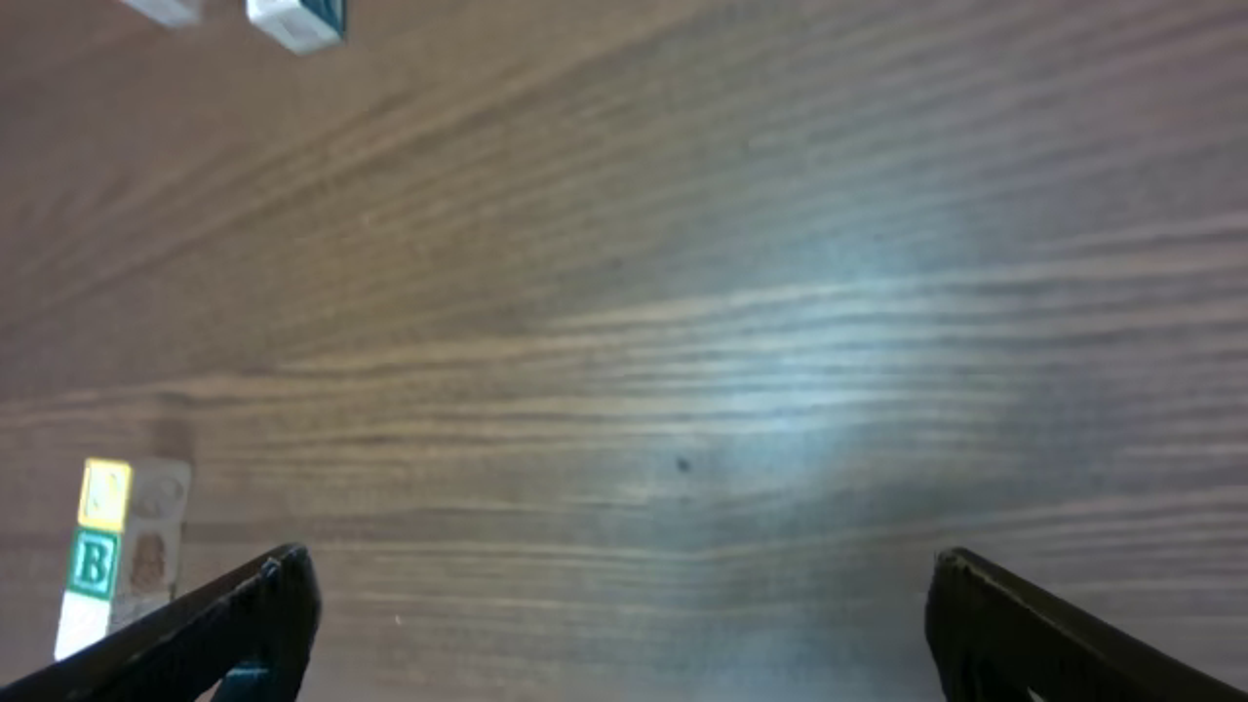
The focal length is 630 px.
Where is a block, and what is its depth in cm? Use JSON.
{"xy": [309, 28], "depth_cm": 30.2}
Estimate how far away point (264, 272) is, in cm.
31.1
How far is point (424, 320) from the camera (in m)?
0.28
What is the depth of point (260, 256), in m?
0.31
